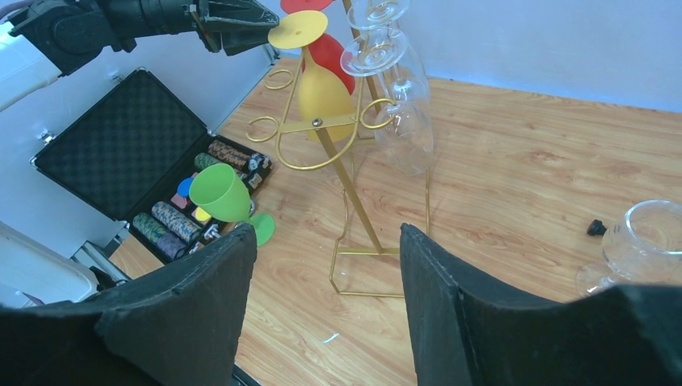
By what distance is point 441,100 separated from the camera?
29.22 inches

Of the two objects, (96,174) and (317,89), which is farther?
(96,174)

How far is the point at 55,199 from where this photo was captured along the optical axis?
743 mm

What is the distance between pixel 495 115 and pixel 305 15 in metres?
0.439

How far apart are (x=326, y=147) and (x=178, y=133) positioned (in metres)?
0.611

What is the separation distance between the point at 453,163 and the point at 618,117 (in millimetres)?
290

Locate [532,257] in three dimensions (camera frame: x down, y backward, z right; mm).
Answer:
(100, -514, 293)

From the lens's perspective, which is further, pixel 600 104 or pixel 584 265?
pixel 600 104

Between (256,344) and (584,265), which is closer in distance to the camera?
(584,265)

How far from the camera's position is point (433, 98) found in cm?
75.2

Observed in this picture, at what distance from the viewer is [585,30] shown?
556 millimetres

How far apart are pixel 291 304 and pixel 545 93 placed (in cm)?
62.9

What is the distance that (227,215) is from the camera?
578 millimetres

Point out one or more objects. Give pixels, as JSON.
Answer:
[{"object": "clear glass", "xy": [643, 241]}]

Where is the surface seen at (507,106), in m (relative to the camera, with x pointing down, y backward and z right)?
(-0.168, -0.682, 0.339)

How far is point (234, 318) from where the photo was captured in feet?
0.398

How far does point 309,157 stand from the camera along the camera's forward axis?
0.765m

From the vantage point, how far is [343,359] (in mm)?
514
